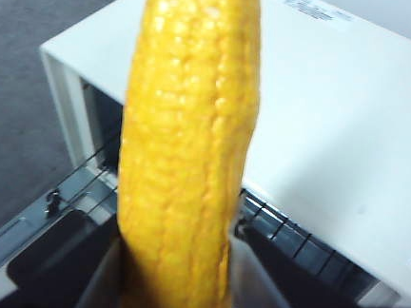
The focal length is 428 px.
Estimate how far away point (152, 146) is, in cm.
10.2
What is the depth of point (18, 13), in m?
0.695
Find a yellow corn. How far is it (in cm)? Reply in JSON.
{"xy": [190, 134], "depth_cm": 10.0}
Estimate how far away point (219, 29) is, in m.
0.096
